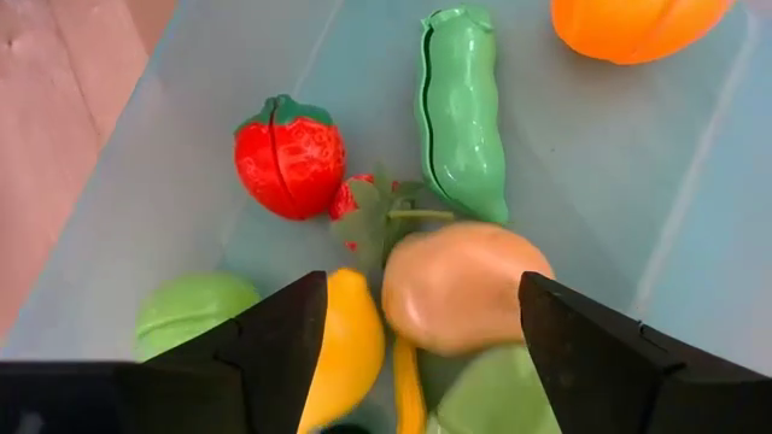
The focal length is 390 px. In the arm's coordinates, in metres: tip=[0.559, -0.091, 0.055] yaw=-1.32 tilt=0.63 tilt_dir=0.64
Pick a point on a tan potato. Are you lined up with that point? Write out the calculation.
Tan potato: pixel (456, 267)
Where the gripper would land, going straight down: (434, 291)
Offset right in the image ≈ 0.007 m
Offset up in the image ≈ 0.007 m
Image right, in the arm's axes = (cos(yaw), sin(yaw)) = (cos(-1.32), sin(-1.32)) = (0.248, -0.969)
Image up, in the arm's axes = (-sin(yaw), cos(yaw)) = (0.969, 0.248)
Move = offset right × image right + offset up × image up = 0.007 × (0.248, -0.969) + 0.007 × (0.969, 0.248) = (0.009, -0.005) m
Target = tip + move = (0.559, -0.091) + (0.009, -0.005) = (0.568, -0.096) m
Distance to move = √(0.009² + (-0.005)²) = 0.010 m
Lined up (within 0.02 m)? 0.010 < 0.02, so yes
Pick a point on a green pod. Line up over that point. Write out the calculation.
Green pod: pixel (456, 104)
Where the gripper would land, going straight down: (434, 291)
Offset right in the image ≈ 0.009 m
Offset up in the image ≈ 0.066 m
Image right, in the arm's axes = (cos(yaw), sin(yaw)) = (cos(-1.32), sin(-1.32)) = (0.248, -0.969)
Image up, in the arm's axes = (-sin(yaw), cos(yaw)) = (0.969, 0.248)
Move = offset right × image right + offset up × image up = 0.009 × (0.248, -0.969) + 0.066 × (0.969, 0.248) = (0.066, 0.008) m
Target = tip + move = (0.559, -0.091) + (0.066, 0.008) = (0.625, -0.083) m
Distance to move = √(0.066² + 0.008²) = 0.066 m
Lined up before moving (within 0.02 m)? 0.066 ≥ 0.02, so no
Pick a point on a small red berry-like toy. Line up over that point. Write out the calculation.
Small red berry-like toy: pixel (291, 151)
Where the gripper would land, going straight down: (434, 291)
Offset right in the image ≈ -0.049 m
Offset up in the image ≈ 0.051 m
Image right, in the arm's axes = (cos(yaw), sin(yaw)) = (cos(-1.32), sin(-1.32)) = (0.248, -0.969)
Image up, in the arm's axes = (-sin(yaw), cos(yaw)) = (0.969, 0.248)
Move = offset right × image right + offset up × image up = -0.049 × (0.248, -0.969) + 0.051 × (0.969, 0.248) = (0.037, 0.060) m
Target = tip + move = (0.559, -0.091) + (0.037, 0.060) = (0.596, -0.031) m
Distance to move = √(0.037² + 0.060²) = 0.070 m
Lined up before moving (within 0.02 m)? 0.070 ≥ 0.02, so no
